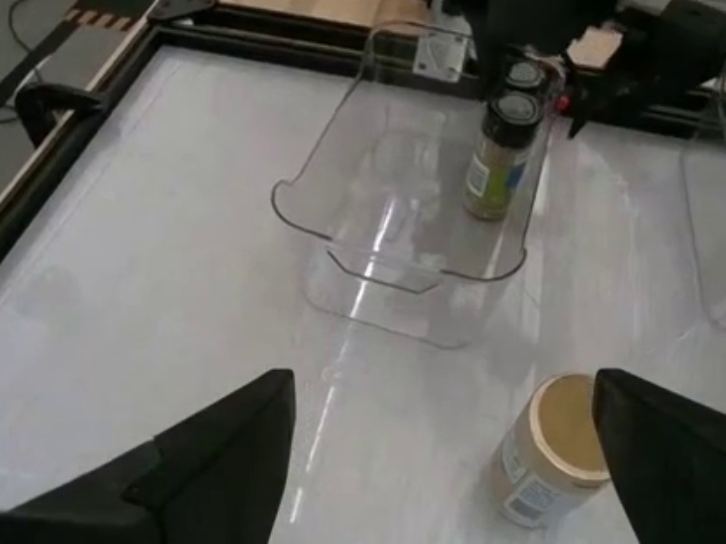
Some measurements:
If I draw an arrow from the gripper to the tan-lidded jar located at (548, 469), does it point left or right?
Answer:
right
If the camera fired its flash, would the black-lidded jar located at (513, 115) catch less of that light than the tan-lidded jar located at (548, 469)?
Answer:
yes
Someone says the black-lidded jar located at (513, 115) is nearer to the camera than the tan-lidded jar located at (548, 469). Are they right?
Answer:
no
